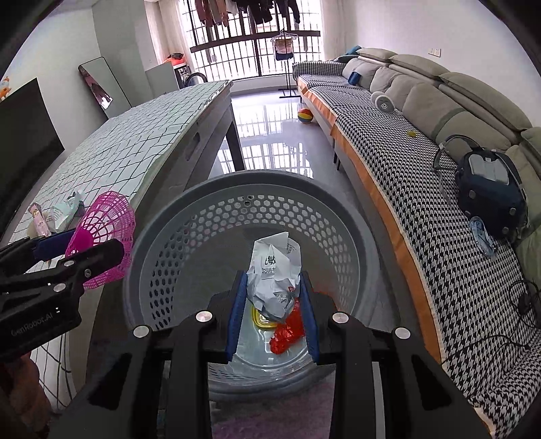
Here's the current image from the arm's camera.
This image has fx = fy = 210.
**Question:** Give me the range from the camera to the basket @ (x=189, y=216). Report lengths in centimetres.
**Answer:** approximately 27.4 cm

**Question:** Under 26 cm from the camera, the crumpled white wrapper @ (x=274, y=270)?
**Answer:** yes

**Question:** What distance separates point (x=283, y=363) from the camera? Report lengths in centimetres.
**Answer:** approximately 31.4 cm

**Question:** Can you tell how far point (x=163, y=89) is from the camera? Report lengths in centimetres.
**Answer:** approximately 169.6 cm

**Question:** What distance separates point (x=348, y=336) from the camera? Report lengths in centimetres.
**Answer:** approximately 6.3 cm

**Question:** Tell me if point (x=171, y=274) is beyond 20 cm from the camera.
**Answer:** yes

